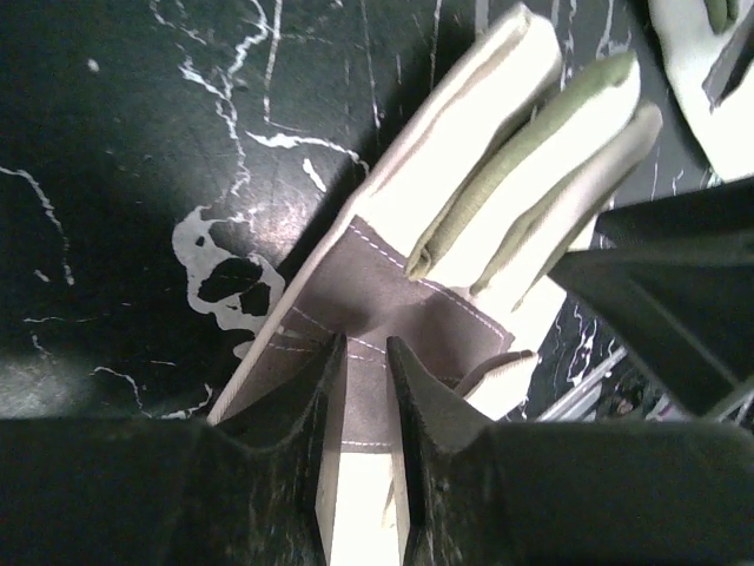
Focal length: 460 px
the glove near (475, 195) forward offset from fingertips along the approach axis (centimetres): 3.0
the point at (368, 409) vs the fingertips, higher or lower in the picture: lower
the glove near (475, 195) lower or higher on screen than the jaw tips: higher
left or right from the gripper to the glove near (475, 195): right
